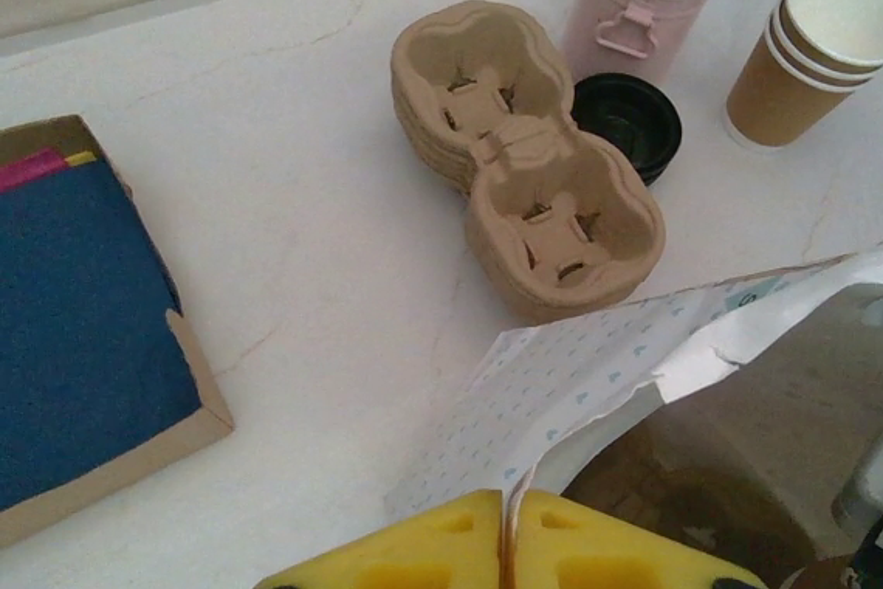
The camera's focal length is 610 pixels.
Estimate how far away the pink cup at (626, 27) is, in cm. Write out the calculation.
Actual size ≈ 8.3 cm
Edge pixels: (572, 8), (679, 47)
Size in the image = sqrt((679 - 572)^2 + (47 - 8)^2) = 114 px
Distance = focal length * actual size / size in the image = 610 * 8.3 / 114 = 44.4 cm
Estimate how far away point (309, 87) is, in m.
0.464
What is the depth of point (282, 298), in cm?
39.5
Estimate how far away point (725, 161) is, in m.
0.495
